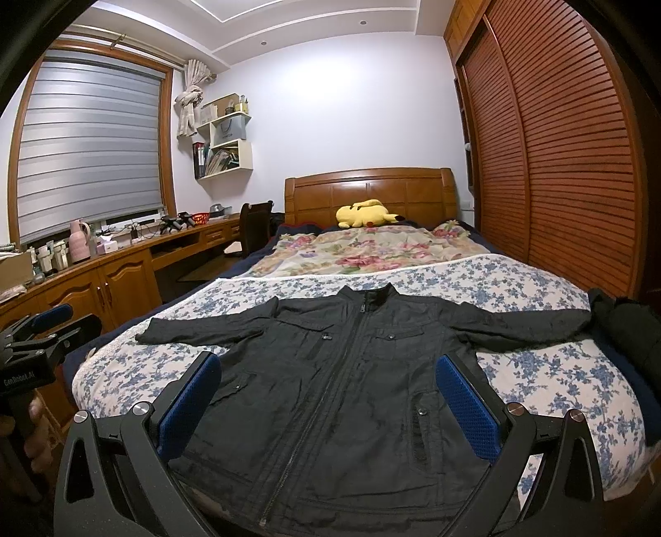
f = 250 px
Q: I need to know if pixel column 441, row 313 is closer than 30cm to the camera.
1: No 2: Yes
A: 1: No
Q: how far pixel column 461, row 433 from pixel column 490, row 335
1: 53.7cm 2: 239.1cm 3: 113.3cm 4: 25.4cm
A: 4: 25.4cm
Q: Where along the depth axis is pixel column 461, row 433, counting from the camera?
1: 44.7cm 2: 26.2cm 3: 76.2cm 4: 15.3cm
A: 2: 26.2cm
